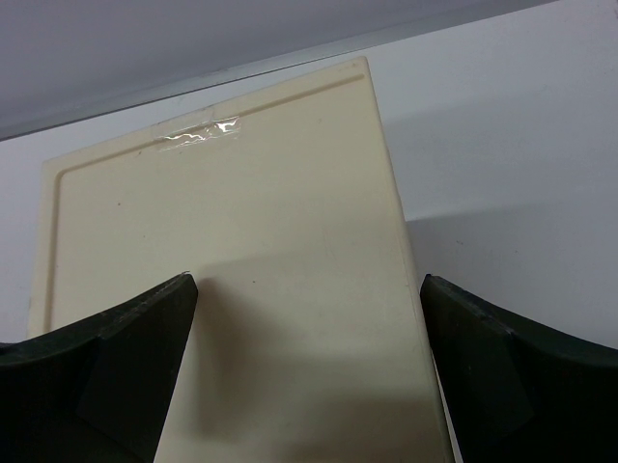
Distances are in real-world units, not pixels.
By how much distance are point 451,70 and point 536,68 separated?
0.261ft

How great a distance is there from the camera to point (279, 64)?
47.5 cm

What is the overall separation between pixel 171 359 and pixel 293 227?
0.062 meters

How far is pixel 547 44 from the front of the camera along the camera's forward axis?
1.235ft

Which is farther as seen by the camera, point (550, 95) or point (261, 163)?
point (550, 95)

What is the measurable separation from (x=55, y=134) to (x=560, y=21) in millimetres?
658

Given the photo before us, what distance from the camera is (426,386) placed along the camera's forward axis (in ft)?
0.379

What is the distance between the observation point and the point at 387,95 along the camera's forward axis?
1.359 feet

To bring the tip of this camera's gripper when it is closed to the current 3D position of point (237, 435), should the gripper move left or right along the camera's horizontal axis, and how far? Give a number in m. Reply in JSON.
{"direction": "left", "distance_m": 0.024}

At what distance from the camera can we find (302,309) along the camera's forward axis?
13.5cm

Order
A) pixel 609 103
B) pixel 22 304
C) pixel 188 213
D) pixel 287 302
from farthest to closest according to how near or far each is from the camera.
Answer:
1. pixel 22 304
2. pixel 609 103
3. pixel 188 213
4. pixel 287 302

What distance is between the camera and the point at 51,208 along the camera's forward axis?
0.183 m

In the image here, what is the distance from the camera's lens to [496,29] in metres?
0.397

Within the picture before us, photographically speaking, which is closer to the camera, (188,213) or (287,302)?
(287,302)

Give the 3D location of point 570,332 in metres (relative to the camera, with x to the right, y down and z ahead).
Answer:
(0.216, 0.083, 0.306)

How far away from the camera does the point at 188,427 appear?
0.137 m

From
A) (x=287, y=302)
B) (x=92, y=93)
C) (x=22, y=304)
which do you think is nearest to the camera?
(x=287, y=302)

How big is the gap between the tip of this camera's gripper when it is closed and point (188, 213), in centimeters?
5.8

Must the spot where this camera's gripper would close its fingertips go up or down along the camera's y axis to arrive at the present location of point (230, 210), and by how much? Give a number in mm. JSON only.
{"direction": "up", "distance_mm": 29}

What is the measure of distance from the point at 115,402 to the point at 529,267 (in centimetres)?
33.8

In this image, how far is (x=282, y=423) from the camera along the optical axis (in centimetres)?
12.7

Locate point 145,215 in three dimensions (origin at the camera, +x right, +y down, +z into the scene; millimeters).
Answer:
(-71, -6, 167)

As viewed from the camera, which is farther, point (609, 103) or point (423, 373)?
point (609, 103)

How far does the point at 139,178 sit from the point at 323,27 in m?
0.355

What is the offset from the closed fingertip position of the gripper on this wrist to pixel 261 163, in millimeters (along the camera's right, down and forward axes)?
(-18, -48, 8)

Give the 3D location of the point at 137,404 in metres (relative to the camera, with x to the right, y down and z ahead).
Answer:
(-0.045, 0.047, 0.101)

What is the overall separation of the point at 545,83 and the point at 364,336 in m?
0.368
